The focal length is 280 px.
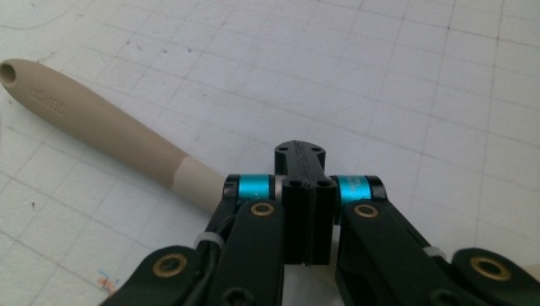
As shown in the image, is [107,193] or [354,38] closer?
[107,193]

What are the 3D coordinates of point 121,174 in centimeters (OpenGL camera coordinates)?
(-6.7, -0.9, -12.3)

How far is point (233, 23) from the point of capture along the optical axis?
0.528ft

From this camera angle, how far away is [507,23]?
146 mm

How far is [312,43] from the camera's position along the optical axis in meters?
0.149

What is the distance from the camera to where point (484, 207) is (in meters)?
0.106

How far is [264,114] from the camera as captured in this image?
0.132 metres

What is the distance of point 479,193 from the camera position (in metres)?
0.109

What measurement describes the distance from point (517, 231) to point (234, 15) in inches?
6.67

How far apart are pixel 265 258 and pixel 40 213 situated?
0.117 meters

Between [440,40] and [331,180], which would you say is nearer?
[331,180]

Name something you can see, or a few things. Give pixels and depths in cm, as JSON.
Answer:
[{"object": "handle", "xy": [96, 121], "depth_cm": 12.0}]

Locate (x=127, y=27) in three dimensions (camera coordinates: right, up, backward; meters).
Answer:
(-0.086, 0.076, -0.167)

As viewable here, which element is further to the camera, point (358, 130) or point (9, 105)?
point (9, 105)

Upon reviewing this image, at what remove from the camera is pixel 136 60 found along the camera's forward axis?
0.154 m

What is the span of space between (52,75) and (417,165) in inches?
6.20

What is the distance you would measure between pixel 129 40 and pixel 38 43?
57 millimetres

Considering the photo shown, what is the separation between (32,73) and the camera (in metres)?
0.114
